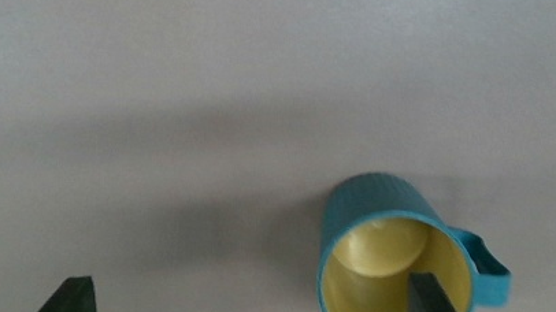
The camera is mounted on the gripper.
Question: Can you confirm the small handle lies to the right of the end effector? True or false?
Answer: True

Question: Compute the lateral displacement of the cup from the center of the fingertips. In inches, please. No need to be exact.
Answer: Right by 3 in

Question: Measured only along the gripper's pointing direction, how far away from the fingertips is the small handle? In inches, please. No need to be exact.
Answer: 4 in

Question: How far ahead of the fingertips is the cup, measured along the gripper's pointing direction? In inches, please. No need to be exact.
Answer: 7 in

